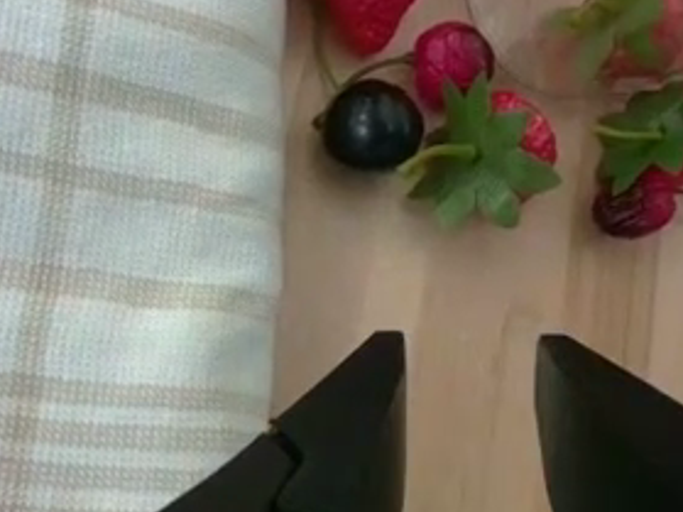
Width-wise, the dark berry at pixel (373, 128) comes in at 2.4 cm.
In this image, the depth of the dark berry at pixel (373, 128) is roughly 19.7 cm.
